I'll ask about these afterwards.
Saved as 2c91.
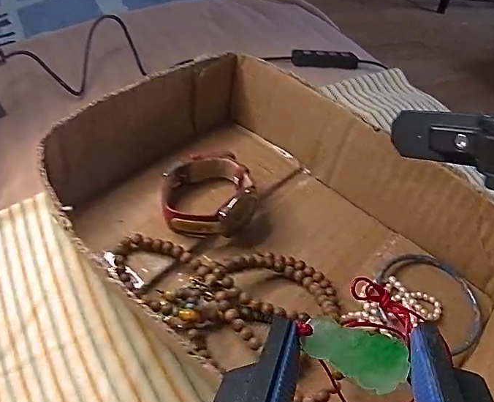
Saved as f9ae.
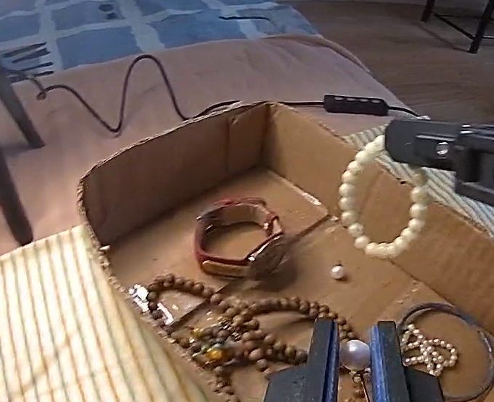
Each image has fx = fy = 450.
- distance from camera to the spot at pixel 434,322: 26.1 cm
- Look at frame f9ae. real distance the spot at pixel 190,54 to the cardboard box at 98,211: 30.9 cm
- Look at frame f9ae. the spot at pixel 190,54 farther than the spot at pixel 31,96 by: 7.8 cm
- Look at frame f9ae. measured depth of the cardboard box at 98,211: 27.6 cm
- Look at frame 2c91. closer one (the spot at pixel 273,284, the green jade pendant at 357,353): the green jade pendant at 357,353
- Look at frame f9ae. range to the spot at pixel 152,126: 41.6 cm
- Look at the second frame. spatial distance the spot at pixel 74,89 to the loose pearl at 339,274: 34.7 cm
